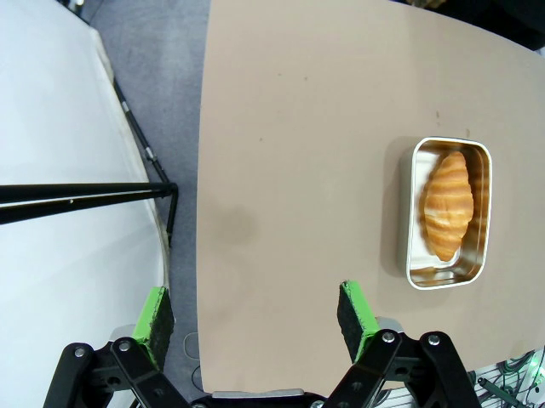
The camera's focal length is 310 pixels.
Operator: Which one is farther, camera-wise: the spot at pixel (56, 170) or the spot at pixel (335, 378)?
(1) the spot at pixel (335, 378) (2) the spot at pixel (56, 170)
Robot: 2
Operator: Find the depth of the spot at pixel (363, 121).
(1) 37.2 cm (2) 77.8 cm
Robot: 1
Operator: Is the distance from the camera to the spot at pixel (106, 76) smaller than the distance from the camera to the spot at pixel (107, 191)?
(1) No (2) Yes
Robot: 1
Operator: Camera distance of the spot at pixel (72, 269)?
(1) 114.0 cm (2) 69.9 cm (3) 26.3 cm (4) 42.9 cm
Robot: 2
Operator: How far into the scene is the spot at pixel (373, 39), counting from the camera?
(1) 36.1 cm (2) 128.9 cm (3) 68.2 cm
Robot: 1
